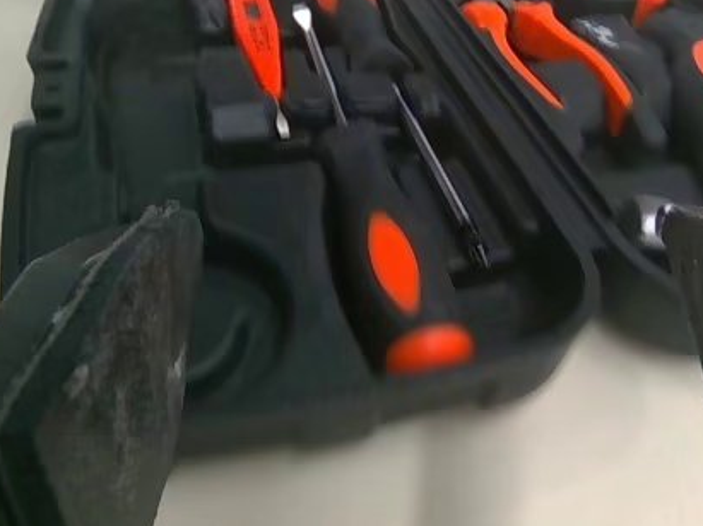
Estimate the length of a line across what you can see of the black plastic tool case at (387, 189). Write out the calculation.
Physical size ≈ 20.8 cm
Endpoints: (5, 200), (694, 182)
Size in pixels = √((694 − 5)² + (200 − 182)²) = 689 px
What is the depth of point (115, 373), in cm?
6.6
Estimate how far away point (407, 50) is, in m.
0.266
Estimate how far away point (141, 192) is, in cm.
20.4
